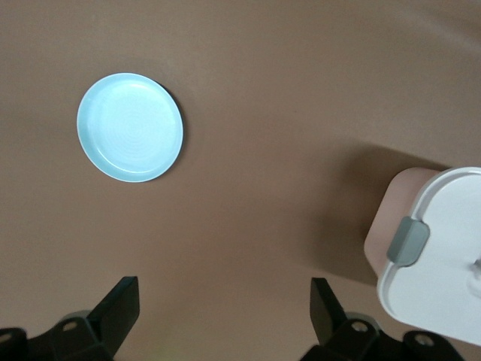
Lining up with the blue plate at x=130, y=127 — what's the left/right and up/down move for the gripper in centimetres? -> 18.9 to the left, 13.0 up
side-to-side offset of the box at x=437, y=256 from fingertips
(in centimetres) -> 26.9 to the right
Can you tell how far the blue plate at x=130, y=127 is from the camera in centimetres? -> 51.3
how far do the fingers have to go forward to get to the box at x=437, y=256
(in centimetres) -> 21.7
